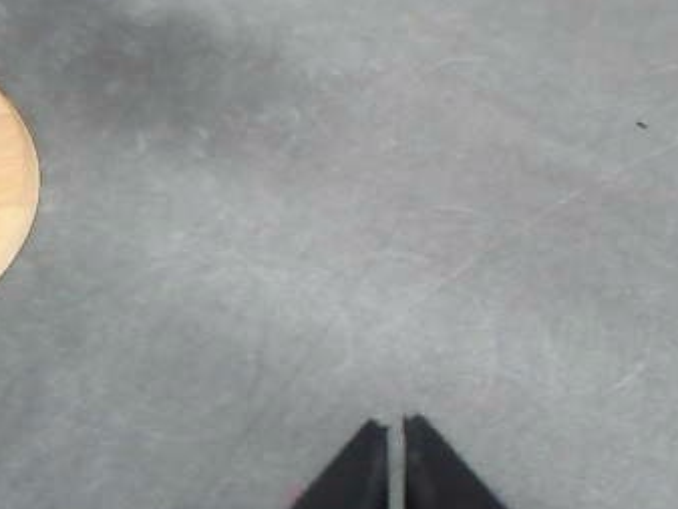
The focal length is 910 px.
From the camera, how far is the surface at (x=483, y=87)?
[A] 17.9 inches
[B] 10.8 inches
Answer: A
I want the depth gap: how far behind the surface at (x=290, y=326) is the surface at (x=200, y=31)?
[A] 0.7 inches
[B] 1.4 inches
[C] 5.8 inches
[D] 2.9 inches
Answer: D
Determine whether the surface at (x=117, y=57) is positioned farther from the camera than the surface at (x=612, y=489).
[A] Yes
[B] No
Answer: A
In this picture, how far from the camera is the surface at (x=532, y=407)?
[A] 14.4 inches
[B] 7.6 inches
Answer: A
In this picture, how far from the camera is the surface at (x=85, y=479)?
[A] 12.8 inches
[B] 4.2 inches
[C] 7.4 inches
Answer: A
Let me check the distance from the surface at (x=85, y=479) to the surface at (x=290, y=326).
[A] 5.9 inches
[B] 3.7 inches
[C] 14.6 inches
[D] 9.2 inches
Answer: B
